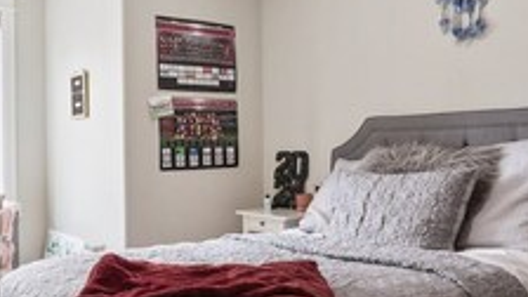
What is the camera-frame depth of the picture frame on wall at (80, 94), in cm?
411.7
